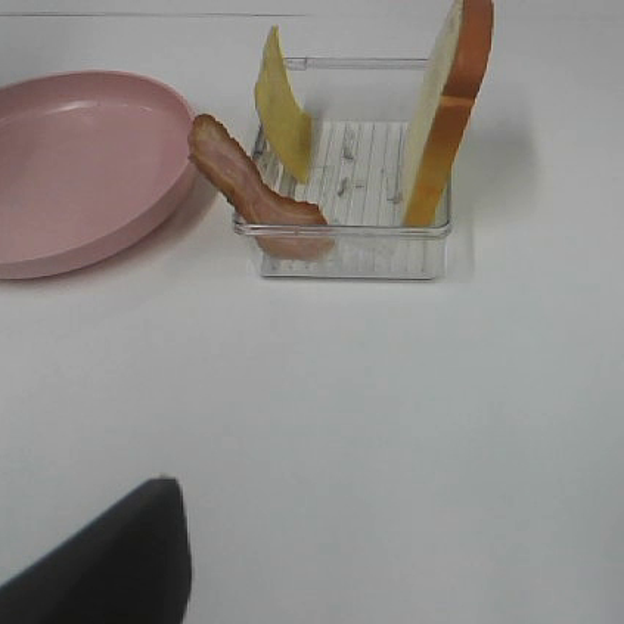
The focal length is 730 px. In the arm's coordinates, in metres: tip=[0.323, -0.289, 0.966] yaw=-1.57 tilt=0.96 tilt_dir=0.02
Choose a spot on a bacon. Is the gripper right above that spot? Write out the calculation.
Bacon: at (216, 154)
Where the gripper would land: below the picture
Error right in the picture ≈ -0.111 m
Error up in the picture ≈ 0.283 m
Picture right, in the arm's axes = (cos(yaw), sin(yaw)) = (cos(-1.57), sin(-1.57)) = (0.001, -1.000)
Picture up, in the arm's axes = (-sin(yaw), cos(yaw)) = (1.000, 0.001)
Move = error right × picture right + error up × picture up = -0.111 × (0.001, -1.000) + 0.283 × (1.000, 0.001) = (0.283, 0.111) m
New position = tip + move = (0.323, -0.289) + (0.283, 0.111) = (0.606, -0.178) m
Length of the move = √(0.283² + 0.111²) = 0.304 m
Lined up (within 0.02 m)? 0.304 ≥ 0.02, so no
